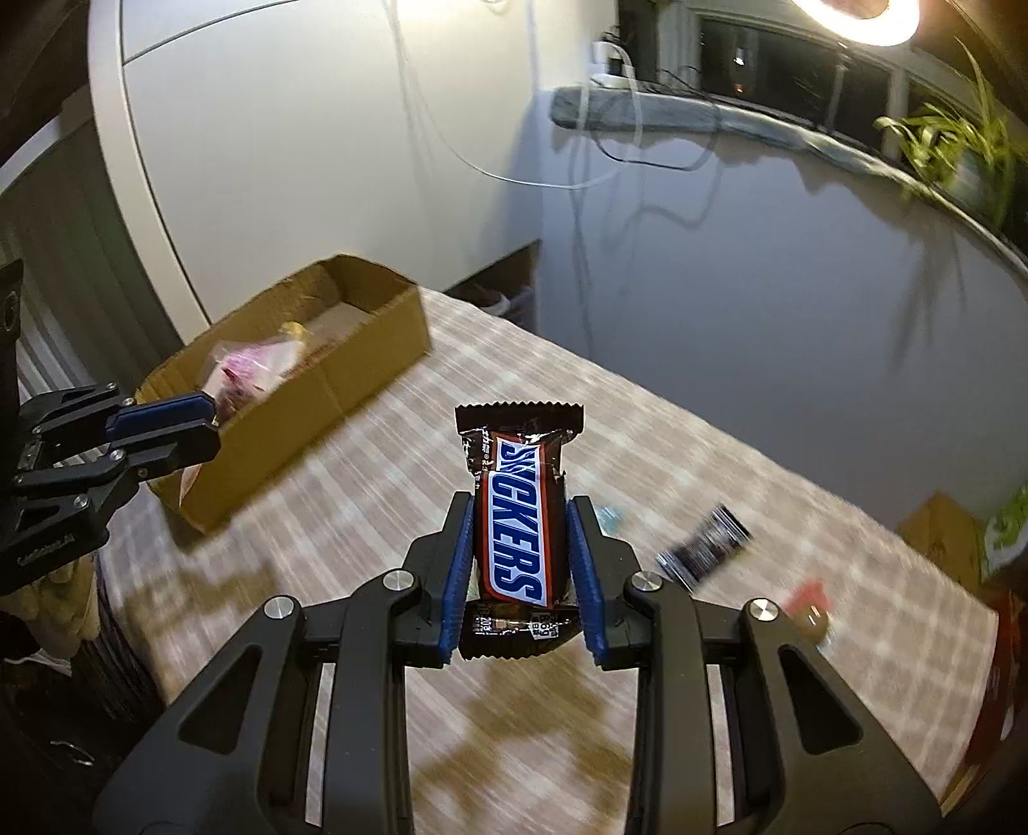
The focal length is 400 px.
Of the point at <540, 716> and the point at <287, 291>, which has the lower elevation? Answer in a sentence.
Of the point at <540, 716> and the point at <287, 291>, the point at <540, 716> is lower.

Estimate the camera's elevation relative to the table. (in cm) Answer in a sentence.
The camera is 20.9cm above the table.

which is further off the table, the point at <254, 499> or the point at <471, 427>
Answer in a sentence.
Of the point at <254, 499> and the point at <471, 427>, the point at <471, 427> is higher.

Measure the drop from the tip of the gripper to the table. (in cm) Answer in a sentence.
The tool tip's height over the table is 9.0cm.

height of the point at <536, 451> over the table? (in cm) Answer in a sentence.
Measured up from the table, the point at <536, 451> is at 11.2cm.

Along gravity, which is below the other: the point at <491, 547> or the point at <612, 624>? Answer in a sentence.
Of the point at <491, 547> and the point at <612, 624>, the point at <491, 547> is lower.

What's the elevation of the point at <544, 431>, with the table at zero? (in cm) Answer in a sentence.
Relative to the table, the height of the point at <544, 431> is 11.1cm.

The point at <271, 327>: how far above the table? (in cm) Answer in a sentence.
Measured up from the table, the point at <271, 327> is at 2.5cm.

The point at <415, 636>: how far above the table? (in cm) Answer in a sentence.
The point at <415, 636> is 13.2cm above the table.

